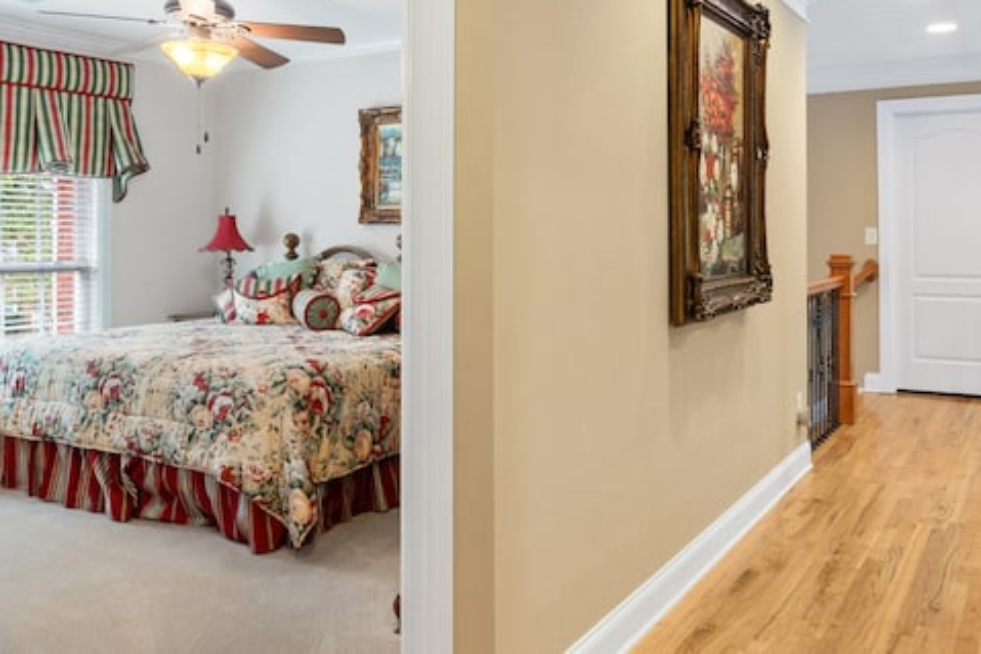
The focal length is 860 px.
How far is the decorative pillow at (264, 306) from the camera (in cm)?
496.1
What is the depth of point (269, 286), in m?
5.10
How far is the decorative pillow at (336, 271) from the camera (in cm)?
525.0
